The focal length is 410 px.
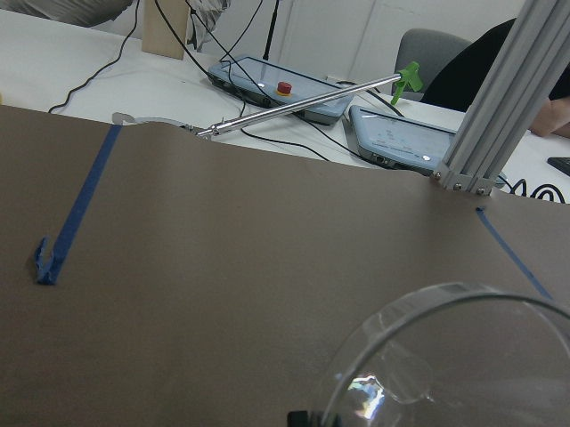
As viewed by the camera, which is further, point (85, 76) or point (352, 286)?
point (85, 76)

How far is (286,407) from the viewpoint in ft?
0.713

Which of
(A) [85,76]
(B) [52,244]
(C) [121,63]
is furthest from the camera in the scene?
(C) [121,63]

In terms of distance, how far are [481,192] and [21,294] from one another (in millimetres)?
476

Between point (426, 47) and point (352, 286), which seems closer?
point (352, 286)

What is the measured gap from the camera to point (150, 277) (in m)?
0.267

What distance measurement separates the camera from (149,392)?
206 millimetres

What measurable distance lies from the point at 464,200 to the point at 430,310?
1.095 ft

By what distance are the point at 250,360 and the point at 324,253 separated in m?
0.121

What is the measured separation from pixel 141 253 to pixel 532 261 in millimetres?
361

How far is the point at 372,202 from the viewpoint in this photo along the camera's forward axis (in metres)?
0.421

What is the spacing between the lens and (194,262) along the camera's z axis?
28.9 cm

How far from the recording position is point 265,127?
2.325 ft

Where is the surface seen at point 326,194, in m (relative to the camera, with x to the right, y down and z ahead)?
(0.041, -0.021, 0.411)

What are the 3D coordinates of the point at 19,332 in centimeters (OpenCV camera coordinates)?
(-13.9, 6.1, 21.5)

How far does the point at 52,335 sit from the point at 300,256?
0.570 ft

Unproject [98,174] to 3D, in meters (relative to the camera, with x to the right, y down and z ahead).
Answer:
(-0.155, -0.034, 0.344)

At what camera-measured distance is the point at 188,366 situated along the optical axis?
0.732 ft

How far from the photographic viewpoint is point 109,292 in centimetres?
25.0

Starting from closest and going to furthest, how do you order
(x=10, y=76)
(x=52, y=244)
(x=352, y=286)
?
(x=52, y=244) → (x=352, y=286) → (x=10, y=76)

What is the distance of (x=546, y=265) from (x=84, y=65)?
2.519 ft

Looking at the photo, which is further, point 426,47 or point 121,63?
point 426,47

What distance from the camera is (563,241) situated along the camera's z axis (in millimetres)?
454
